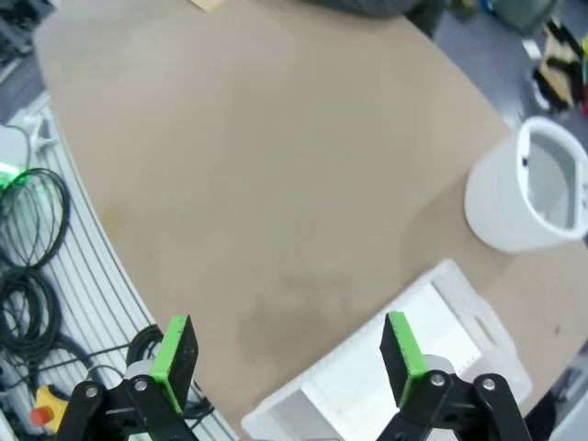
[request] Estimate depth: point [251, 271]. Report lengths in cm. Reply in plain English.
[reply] In camera coordinates, point [251, 271] has a depth of 41.2 cm.
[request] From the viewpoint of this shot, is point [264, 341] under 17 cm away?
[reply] No.
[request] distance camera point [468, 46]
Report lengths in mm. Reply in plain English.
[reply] The camera is separated from point [468, 46] by 1477 mm.
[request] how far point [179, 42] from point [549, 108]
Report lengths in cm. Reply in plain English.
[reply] Point [179, 42] and point [549, 108] sit about 176.0 cm from each other.
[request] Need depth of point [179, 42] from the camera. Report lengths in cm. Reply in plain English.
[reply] Looking through the camera, point [179, 42] is about 47.4 cm away.
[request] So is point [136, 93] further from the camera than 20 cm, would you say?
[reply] Yes.
